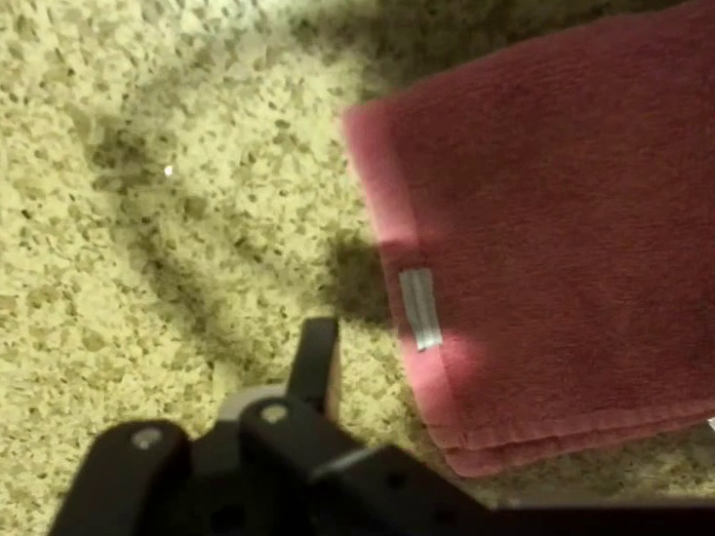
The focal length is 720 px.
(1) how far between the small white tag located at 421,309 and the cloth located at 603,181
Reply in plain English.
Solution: Roughly 6.9 cm.
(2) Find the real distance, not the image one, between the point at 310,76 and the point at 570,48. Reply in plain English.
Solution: Close to 7.4 cm.
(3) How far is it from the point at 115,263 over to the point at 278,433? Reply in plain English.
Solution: Somewhere around 14.7 cm.
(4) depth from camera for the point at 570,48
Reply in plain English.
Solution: I'd say 19.3 cm.
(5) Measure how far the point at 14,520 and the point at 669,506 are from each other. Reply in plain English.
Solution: Somewhere around 27.1 cm.
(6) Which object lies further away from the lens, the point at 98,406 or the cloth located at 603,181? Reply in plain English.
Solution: That's the point at 98,406.
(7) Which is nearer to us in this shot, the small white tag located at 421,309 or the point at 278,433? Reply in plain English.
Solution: The point at 278,433 is the nearer one.
